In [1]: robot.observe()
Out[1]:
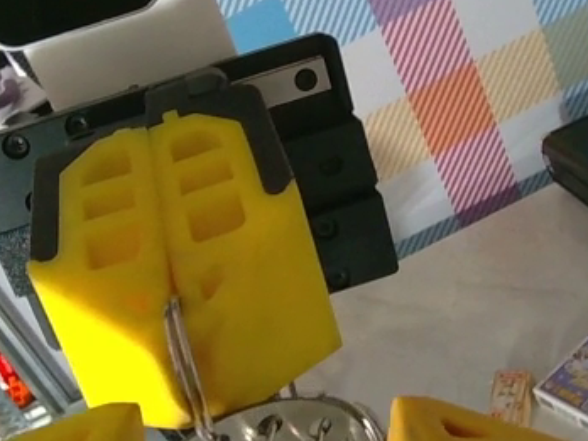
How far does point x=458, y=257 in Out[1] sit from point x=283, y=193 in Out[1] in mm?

672

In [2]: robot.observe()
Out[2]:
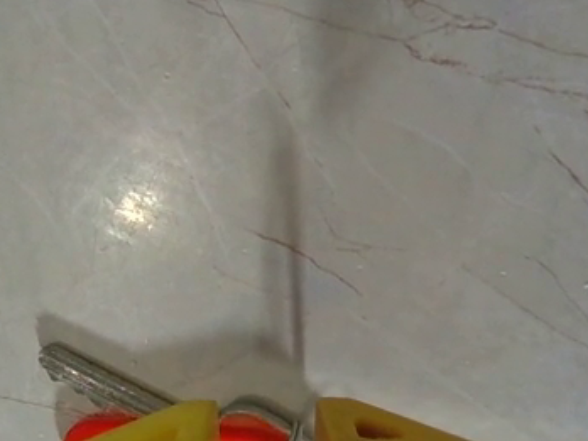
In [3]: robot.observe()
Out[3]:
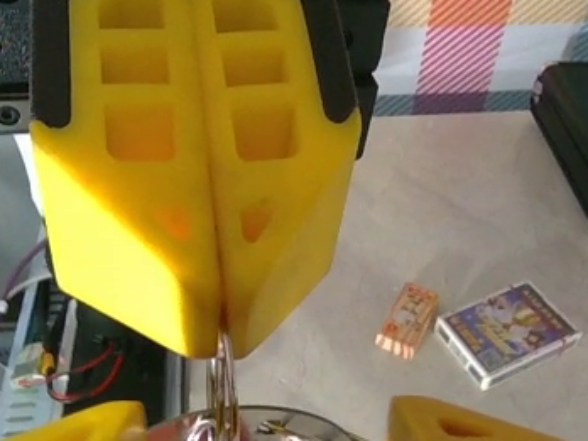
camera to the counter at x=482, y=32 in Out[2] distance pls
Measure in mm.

85

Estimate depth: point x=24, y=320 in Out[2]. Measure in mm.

116

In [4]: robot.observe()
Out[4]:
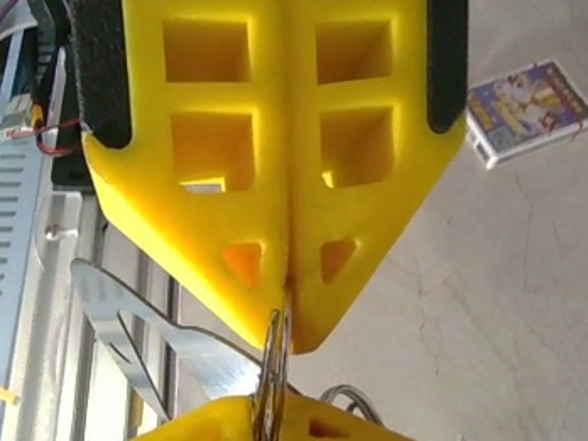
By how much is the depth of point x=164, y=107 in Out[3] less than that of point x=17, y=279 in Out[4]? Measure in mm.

308

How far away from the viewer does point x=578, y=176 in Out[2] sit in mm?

90

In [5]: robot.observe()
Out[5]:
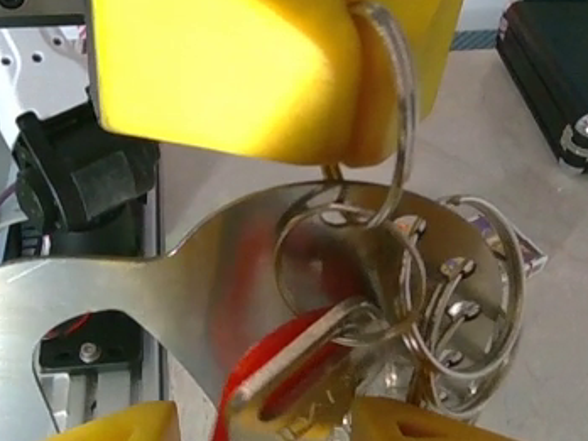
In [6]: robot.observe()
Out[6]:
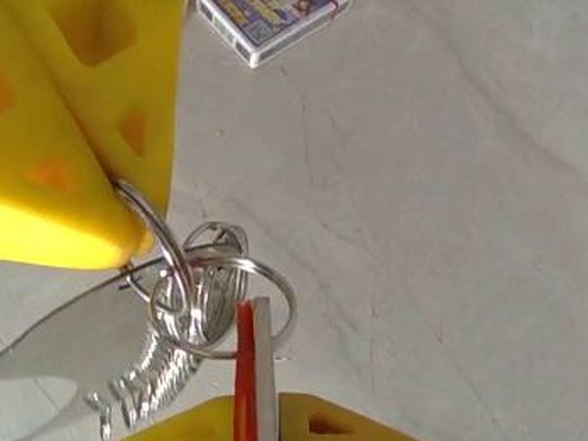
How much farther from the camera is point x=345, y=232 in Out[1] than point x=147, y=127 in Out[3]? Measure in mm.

79

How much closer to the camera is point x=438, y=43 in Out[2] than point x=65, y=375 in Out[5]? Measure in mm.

361

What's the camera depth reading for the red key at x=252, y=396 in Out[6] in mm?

71

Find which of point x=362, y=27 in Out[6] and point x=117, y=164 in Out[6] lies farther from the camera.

point x=362, y=27 in Out[6]

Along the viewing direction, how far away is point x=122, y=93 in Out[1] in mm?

158

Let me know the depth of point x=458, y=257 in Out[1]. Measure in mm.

760

